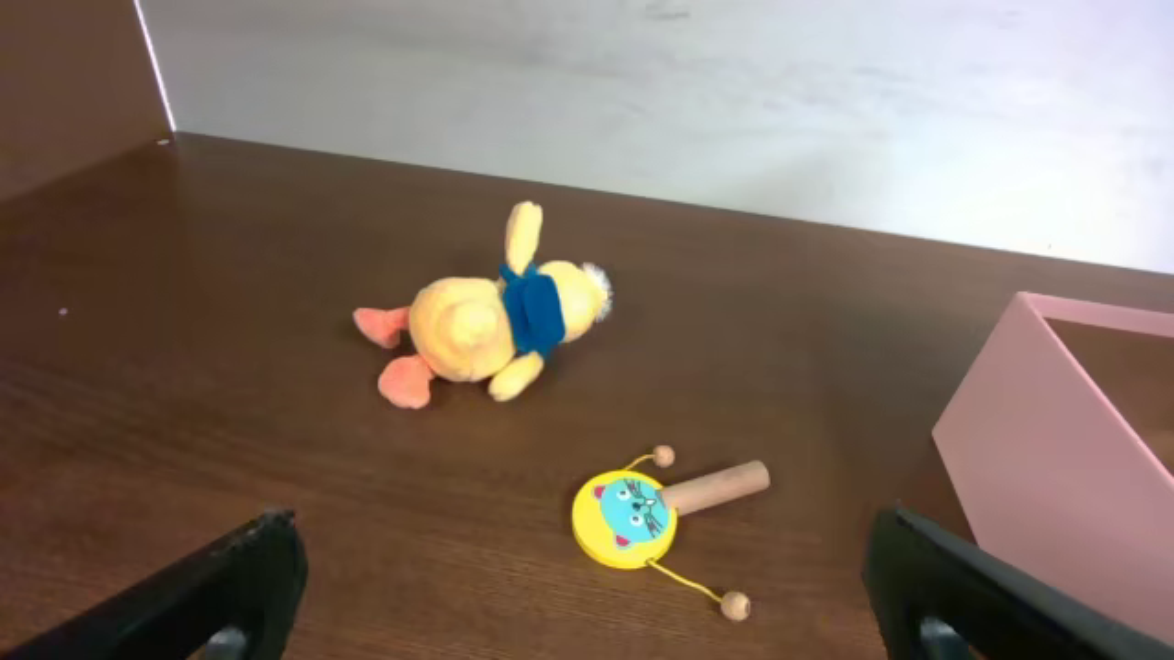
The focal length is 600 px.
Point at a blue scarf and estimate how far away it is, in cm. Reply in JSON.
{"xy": [532, 292], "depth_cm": 35.0}
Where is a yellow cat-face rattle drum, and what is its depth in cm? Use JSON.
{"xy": [626, 510], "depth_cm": 28.2}
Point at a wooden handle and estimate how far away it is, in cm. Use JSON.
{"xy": [707, 492], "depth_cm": 29.6}
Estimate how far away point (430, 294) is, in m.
0.337
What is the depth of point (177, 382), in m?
0.339
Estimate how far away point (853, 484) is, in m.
0.322
